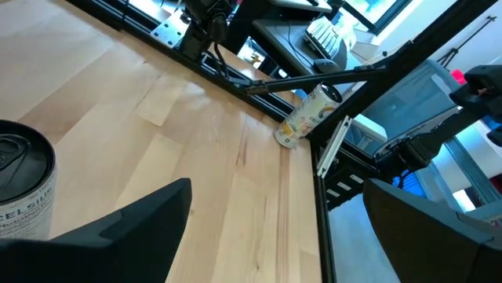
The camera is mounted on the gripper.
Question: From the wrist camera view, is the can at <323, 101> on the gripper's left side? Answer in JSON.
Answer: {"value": false}

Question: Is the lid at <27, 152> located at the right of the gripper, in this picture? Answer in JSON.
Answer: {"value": false}

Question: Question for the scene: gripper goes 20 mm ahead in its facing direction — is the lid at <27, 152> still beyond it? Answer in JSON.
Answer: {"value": true}

